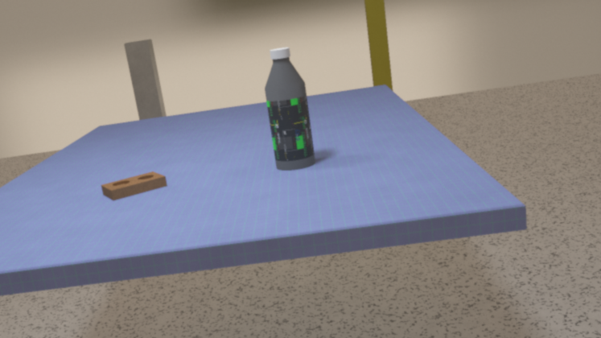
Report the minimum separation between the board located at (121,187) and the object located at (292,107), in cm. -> About 17.4cm
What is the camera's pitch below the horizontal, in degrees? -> About 14 degrees
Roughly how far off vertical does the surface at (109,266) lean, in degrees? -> About 0 degrees
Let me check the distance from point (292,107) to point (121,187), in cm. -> About 28.6cm
